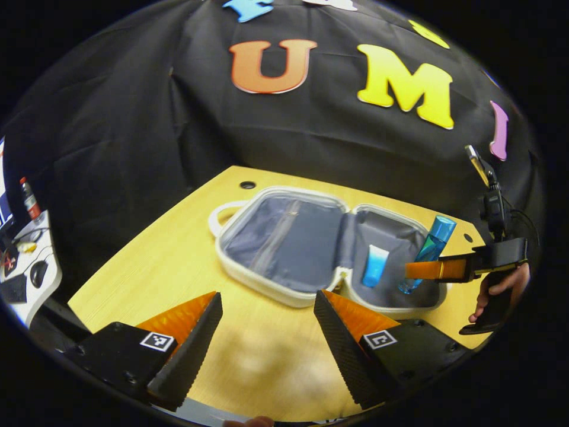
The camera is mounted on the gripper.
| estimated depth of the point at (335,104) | 484 mm |
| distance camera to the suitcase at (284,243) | 324 mm |
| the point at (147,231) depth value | 356 mm |
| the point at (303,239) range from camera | 339 mm |
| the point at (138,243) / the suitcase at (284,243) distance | 318 mm |
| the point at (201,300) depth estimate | 112 mm |
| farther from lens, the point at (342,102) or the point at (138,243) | the point at (342,102) |
